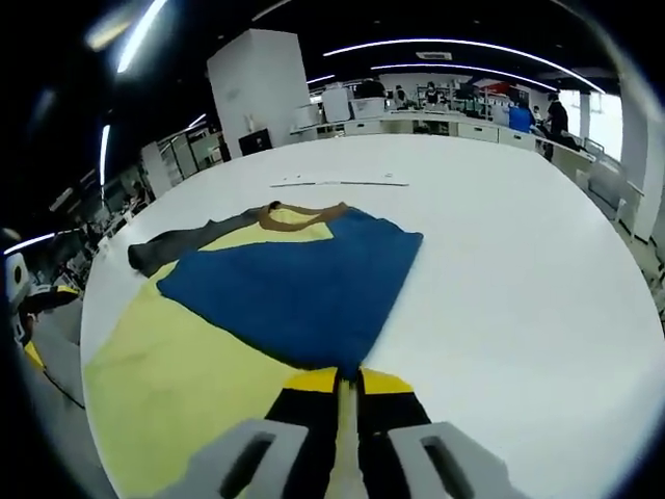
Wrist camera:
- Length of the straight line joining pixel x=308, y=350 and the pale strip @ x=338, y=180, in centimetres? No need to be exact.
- 33 cm
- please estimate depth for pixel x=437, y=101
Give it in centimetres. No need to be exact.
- 389 cm
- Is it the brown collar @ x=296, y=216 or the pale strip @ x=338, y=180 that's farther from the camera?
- The pale strip
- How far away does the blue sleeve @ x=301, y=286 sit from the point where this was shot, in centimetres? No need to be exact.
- 18 cm
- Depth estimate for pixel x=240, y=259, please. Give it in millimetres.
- 229 mm
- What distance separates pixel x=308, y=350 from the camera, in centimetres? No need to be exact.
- 13 cm
